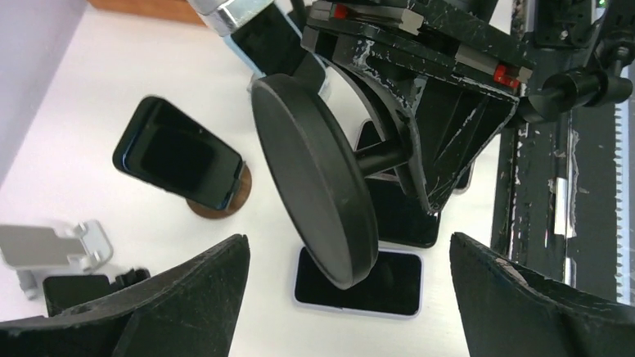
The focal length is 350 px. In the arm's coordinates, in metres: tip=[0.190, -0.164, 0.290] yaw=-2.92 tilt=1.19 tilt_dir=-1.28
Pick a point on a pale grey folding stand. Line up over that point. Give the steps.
Pale grey folding stand: pixel (34, 250)
Where the gripper would land: (348, 241)
Offset right in the image ≈ -0.402 m
Offset up in the image ≈ 0.038 m (measured in the arm's xy plane; from this camera angle, the point appears below the landing spot)
Image right, in the arm's axes = (cos(yaw), sin(yaw)) = (cos(-2.92), sin(-2.92)) = (-0.976, -0.220)
Image up, in the arm's axes = (-sin(yaw), cos(yaw)) = (0.220, -0.976)
Move = offset right × image right + offset up × image up = -0.402 × (-0.976, -0.220) + 0.038 × (0.220, -0.976) = (0.401, 0.051) m
Target = tip + move = (0.190, -0.164) + (0.401, 0.051) = (0.591, -0.113) m
Length of the move = √(0.401² + 0.051²) = 0.404 m
Lined up already (within 0.02 m)? 0.404 ≥ 0.02, so no
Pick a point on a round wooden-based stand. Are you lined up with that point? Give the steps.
Round wooden-based stand: pixel (230, 212)
Where the gripper would land: (348, 241)
Offset right in the image ≈ -0.203 m
Offset up in the image ≈ 0.093 m
Image right, in the arm's axes = (cos(yaw), sin(yaw)) = (cos(-2.92), sin(-2.92)) = (-0.976, -0.220)
Image up, in the arm's axes = (-sin(yaw), cos(yaw)) = (0.220, -0.976)
Move = offset right × image right + offset up × image up = -0.203 × (-0.976, -0.220) + 0.093 × (0.220, -0.976) = (0.219, -0.046) m
Target = tip + move = (0.190, -0.164) + (0.219, -0.046) = (0.409, -0.210) m
Length of the move = √(0.219² + (-0.046)²) = 0.224 m
Lined up (within 0.02 m)? 0.224 ≥ 0.02, so no
